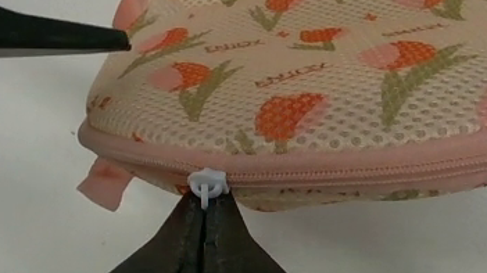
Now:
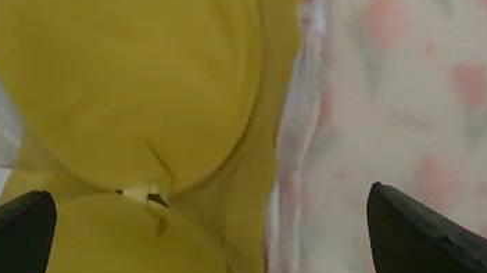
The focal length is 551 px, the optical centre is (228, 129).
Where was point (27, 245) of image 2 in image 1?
on the gripper
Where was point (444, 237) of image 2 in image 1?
on the gripper
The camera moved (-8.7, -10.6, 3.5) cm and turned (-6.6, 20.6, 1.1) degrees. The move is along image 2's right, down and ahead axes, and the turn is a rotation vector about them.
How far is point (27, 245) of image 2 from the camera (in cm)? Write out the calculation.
Same point in image 1: it moves with the camera, so can't triangulate
Depth by eye ≈ 12.9 cm
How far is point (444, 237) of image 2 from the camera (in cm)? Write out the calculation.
Same point in image 1: it moves with the camera, so can't triangulate
Depth by eye ≈ 10.4 cm
